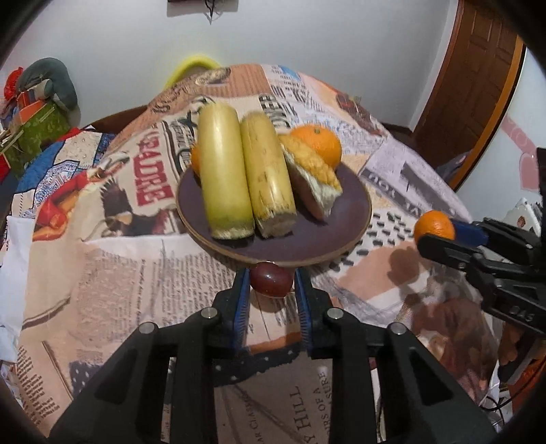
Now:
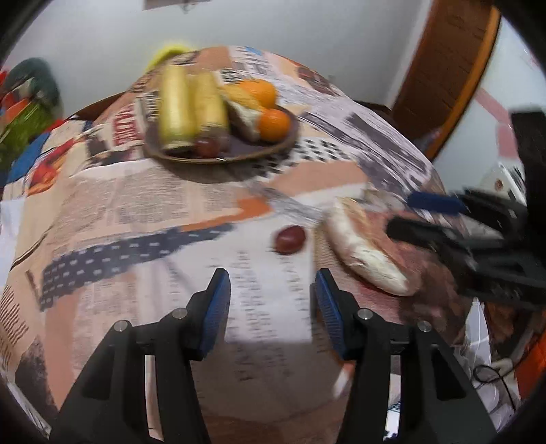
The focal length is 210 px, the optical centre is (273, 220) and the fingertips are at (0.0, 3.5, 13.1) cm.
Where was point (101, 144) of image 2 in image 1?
[121, 198]
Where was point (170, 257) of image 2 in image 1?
[241, 385]
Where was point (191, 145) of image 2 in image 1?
[250, 234]
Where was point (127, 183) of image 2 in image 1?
[166, 277]
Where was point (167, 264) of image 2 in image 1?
[240, 394]
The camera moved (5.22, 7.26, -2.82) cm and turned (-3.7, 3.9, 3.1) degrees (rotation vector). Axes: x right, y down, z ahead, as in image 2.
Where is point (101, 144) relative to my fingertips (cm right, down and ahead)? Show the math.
In image 1: (121, 198)
Lens distortion: too large to triangulate
Depth by eye ≈ 18.7 cm
Right of the camera ≈ -22.1 cm
Down from the camera ≈ -9.6 cm
From the fingertips = (right, down, depth) - fingertips = (-22.1, -9.6, 18.7) - (0.0, 3.5, 13.1) = (-22.1, -13.1, 5.6) cm
Between the fingers? no
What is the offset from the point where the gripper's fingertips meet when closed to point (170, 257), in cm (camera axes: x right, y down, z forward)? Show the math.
In image 1: (241, 385)
Lens distortion: too large to triangulate
Depth by eye ≈ 13.5 cm
Right of the camera ≈ -7.4 cm
Down from the camera ≈ 2.6 cm
From the fingertips = (right, down, depth) - fingertips = (-7.4, 2.6, 13.5) - (0.0, 3.5, 13.1) = (-7.4, -0.9, 0.4) cm
Between the fingers? no
